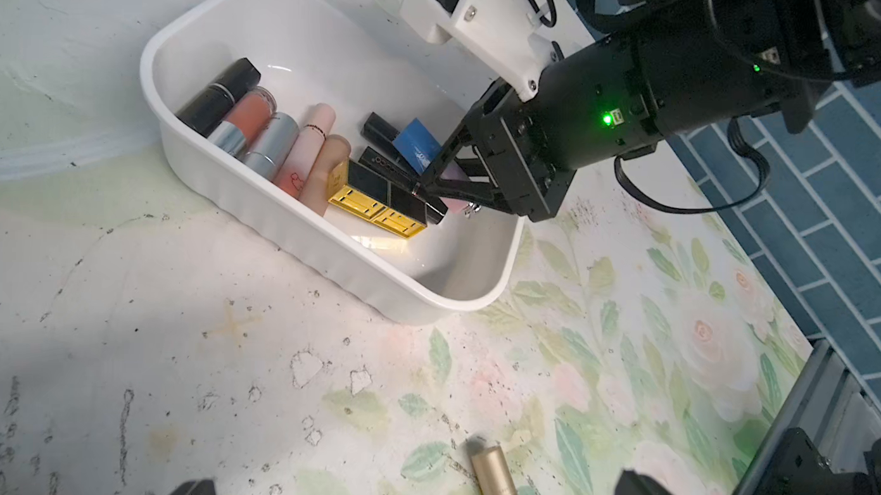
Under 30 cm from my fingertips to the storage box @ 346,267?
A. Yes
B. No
A. Yes
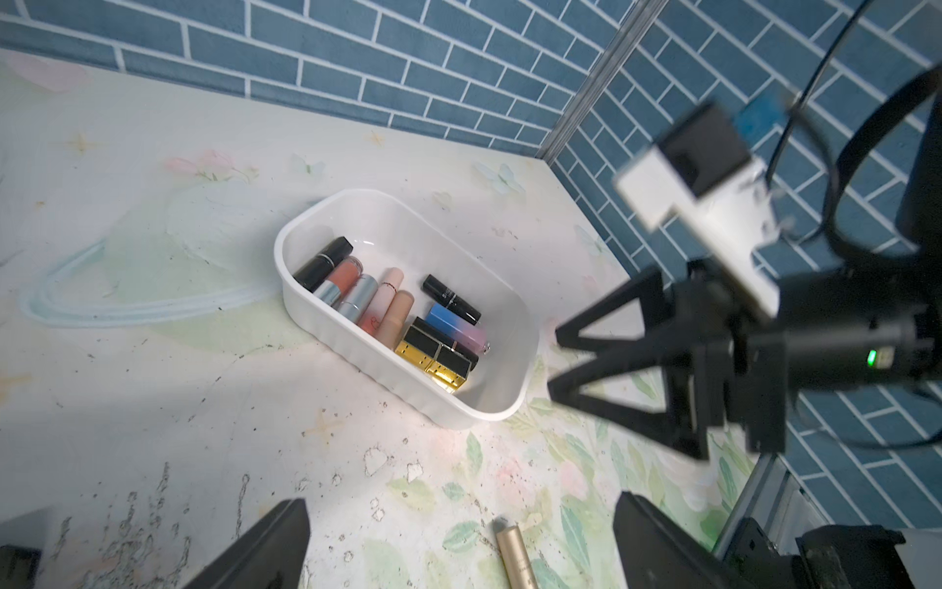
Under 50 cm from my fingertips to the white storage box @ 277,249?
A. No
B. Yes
B. Yes
